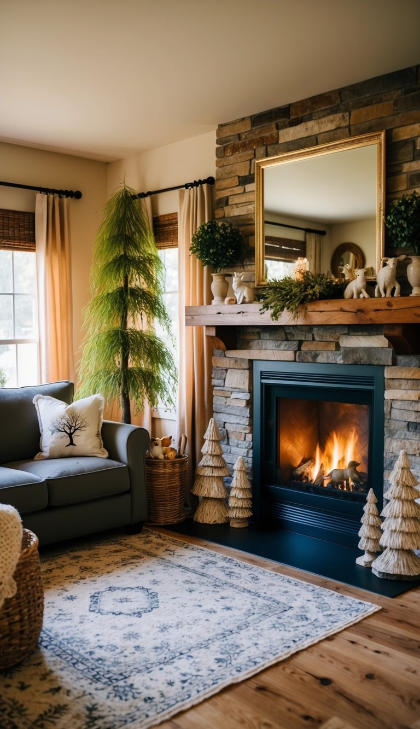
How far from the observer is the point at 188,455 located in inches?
186

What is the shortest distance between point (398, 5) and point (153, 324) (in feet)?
9.56

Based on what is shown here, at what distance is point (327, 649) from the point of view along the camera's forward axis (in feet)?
8.39

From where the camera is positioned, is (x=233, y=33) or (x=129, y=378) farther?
(x=129, y=378)

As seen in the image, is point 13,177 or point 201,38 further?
point 13,177

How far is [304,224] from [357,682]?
258 cm

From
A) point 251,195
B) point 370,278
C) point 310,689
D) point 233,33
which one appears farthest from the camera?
point 251,195

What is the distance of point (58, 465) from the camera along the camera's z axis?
3773mm

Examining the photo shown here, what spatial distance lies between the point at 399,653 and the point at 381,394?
1.47 meters

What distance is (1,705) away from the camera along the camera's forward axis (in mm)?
2174

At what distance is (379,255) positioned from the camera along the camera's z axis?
11.9 feet

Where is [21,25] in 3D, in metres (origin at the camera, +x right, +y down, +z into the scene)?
(-0.87, -1.56, 3.03)

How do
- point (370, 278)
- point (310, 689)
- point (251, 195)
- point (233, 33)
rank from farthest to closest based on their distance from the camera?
point (251, 195)
point (370, 278)
point (233, 33)
point (310, 689)

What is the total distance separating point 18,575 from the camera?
2.42m

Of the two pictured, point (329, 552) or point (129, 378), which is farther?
point (129, 378)

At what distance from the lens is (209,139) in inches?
185

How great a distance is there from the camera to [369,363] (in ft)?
12.0

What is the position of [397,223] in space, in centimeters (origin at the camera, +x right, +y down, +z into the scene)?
(97, -73, 340)

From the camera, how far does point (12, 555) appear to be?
233 cm

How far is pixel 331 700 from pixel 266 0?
2744mm

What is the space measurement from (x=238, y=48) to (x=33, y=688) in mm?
2966

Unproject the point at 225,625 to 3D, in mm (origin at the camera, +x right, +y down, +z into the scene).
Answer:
(63, 1095, 2748)

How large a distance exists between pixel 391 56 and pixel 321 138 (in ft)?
2.17
